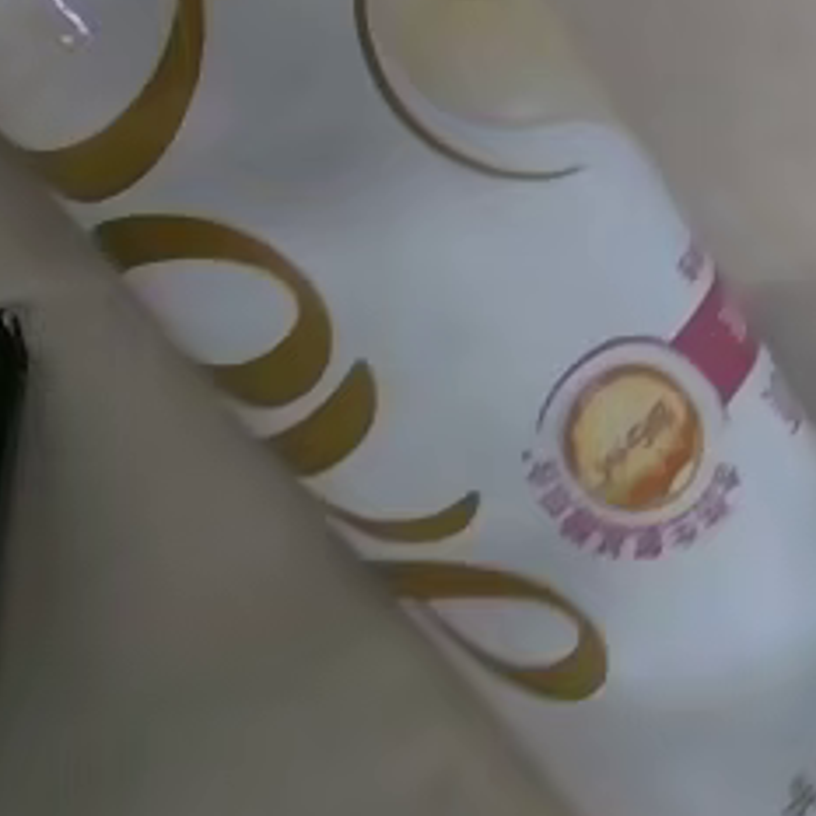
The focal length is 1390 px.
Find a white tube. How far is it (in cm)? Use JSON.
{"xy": [313, 225], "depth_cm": 9.9}
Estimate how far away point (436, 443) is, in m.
0.103
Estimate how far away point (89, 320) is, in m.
0.107
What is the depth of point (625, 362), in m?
0.106
